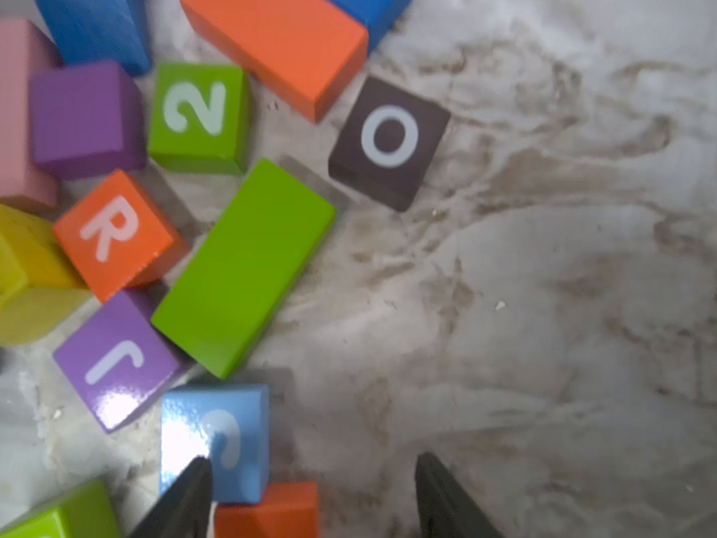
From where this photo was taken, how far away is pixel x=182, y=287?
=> Approximately 98 mm.
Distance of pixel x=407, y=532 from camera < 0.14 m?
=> Yes.
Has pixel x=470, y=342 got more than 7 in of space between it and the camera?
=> No.
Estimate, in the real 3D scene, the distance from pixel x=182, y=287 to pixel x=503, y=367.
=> Around 105 mm.
